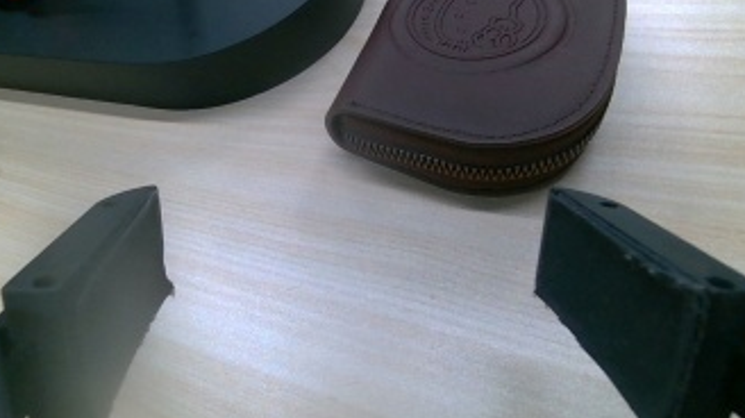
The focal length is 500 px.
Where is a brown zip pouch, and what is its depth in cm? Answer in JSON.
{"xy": [469, 107], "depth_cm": 15.6}
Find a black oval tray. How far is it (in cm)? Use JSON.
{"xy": [191, 3], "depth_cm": 27.6}
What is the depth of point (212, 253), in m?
0.180
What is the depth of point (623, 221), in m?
0.082
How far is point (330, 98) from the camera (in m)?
0.210
